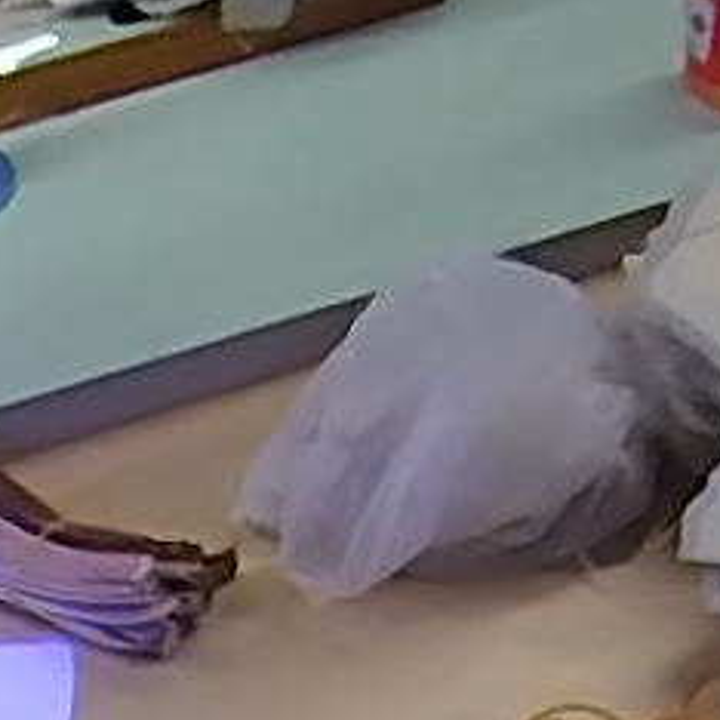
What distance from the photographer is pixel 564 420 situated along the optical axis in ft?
2.187

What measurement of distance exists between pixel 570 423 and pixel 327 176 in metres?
0.265

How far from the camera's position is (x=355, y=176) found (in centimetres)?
89.4

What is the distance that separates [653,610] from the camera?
0.670 metres

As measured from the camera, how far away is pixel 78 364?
852 millimetres

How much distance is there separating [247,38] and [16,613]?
0.341 m

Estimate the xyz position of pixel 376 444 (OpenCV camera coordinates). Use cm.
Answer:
(0.6, 3.1, 67.9)

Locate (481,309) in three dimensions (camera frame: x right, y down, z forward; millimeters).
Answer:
(42, -17, 646)

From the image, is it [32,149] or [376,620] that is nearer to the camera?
[376,620]

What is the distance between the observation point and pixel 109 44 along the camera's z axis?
90.0cm

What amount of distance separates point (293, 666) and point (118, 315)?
0.244m

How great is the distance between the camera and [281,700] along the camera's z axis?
2.174 ft

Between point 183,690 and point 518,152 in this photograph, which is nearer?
point 183,690

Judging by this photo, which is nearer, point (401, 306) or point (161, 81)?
point (401, 306)

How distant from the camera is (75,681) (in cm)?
67.8

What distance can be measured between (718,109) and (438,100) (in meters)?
0.137

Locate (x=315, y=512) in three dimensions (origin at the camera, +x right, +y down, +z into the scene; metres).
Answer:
(-0.017, 0.057, 0.693)

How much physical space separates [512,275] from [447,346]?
0.036 meters

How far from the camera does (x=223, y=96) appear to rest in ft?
2.967

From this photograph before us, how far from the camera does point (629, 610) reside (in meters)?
0.673

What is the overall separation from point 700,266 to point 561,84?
0.241m
